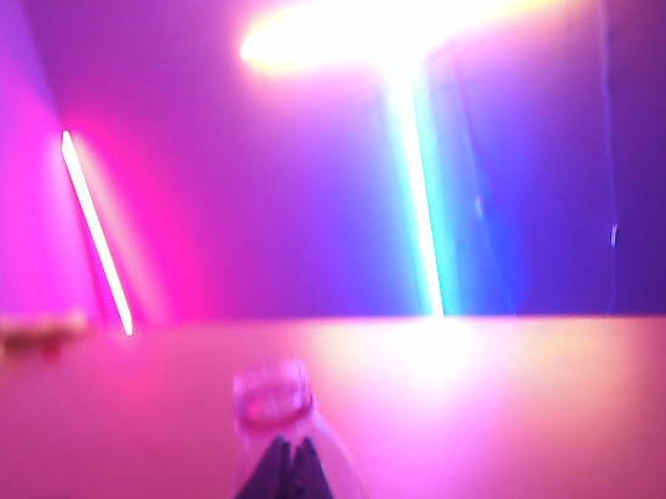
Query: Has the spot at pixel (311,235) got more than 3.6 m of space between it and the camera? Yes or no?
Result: No.
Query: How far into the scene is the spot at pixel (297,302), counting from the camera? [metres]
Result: About 2.29 m.
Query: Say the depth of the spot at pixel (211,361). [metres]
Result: About 0.87 m.
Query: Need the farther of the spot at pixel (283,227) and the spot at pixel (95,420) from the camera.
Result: The spot at pixel (283,227).
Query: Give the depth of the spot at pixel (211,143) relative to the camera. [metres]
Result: About 2.22 m.
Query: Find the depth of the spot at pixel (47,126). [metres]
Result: About 2.37 m.
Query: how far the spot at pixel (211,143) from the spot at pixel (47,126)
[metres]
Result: About 0.74 m.
